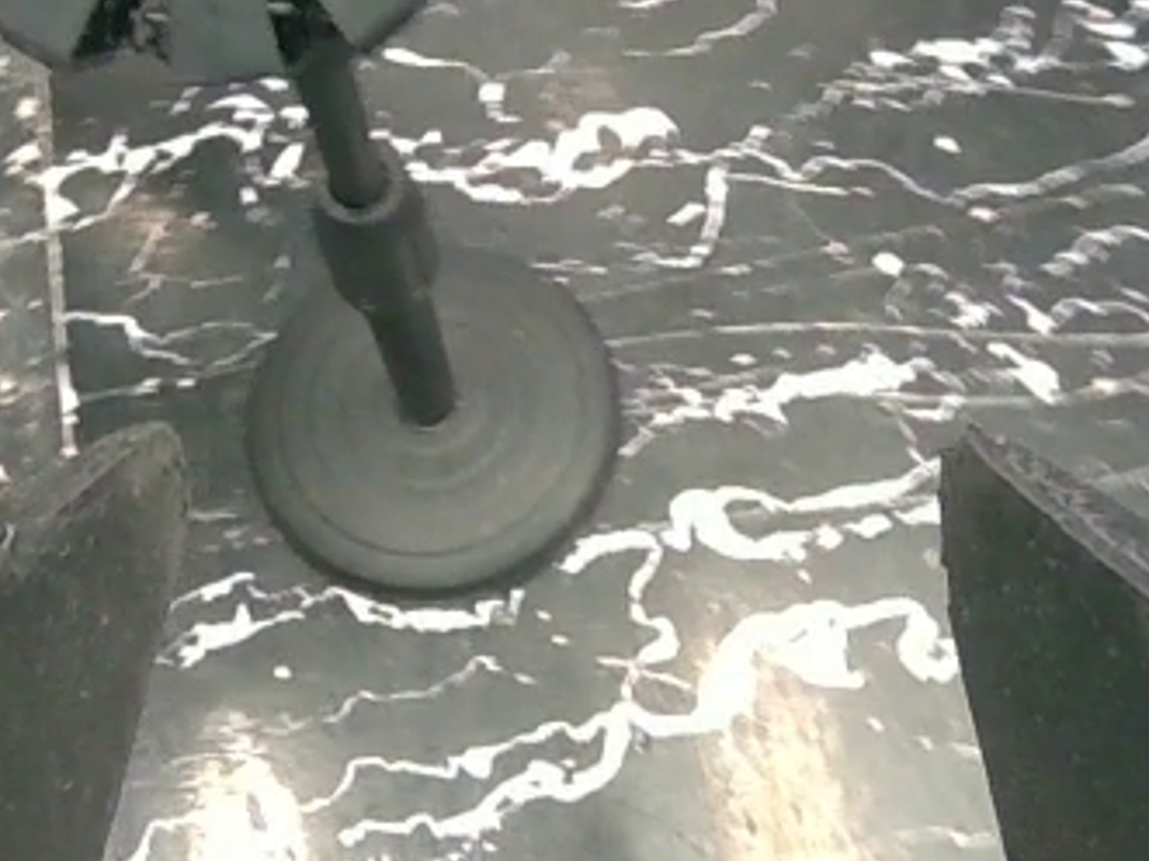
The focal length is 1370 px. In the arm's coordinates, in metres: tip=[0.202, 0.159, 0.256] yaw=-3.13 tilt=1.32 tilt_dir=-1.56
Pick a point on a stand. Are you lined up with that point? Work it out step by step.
Stand: pixel (400, 380)
Where the gripper would land if lowered straight down: (565, 750)
Offset right in the image ≈ -0.043 m
Offset up in the image ≈ 0.088 m
Image right, in the arm's axes = (cos(yaw), sin(yaw)) = (cos(-3.13), sin(-3.13)) = (-1.000, -0.012)
Image up, in the arm's axes = (-sin(yaw), cos(yaw)) = (0.012, -1.000)
Move = offset right * image right + offset up * image up = -0.043 * (-1.000, -0.012) + 0.088 * (0.012, -1.000) = (0.044, -0.087) m
Target = tip + move = (0.202, 0.159) + (0.044, -0.087) = (0.246, 0.072) m
Distance to move = sqrt(0.044^2 + (-0.087)^2) = 0.097 m
Lined up (within 0.02 m)? 0.097 >= 0.02, so no
